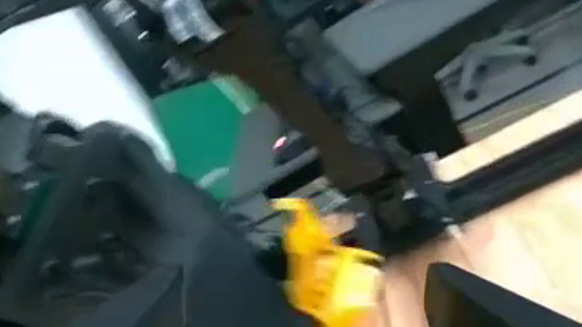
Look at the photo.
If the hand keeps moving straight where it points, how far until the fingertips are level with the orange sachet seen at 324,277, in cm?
3.0
